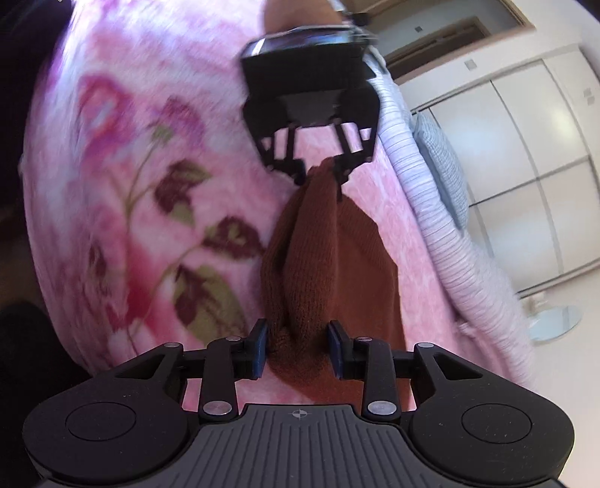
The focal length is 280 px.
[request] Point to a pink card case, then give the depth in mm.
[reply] No pink card case in view, so I can't say.
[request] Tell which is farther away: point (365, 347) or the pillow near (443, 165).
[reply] Ranking point (365, 347) and the pillow near (443, 165) by depth, the farther comes out as the pillow near (443, 165).
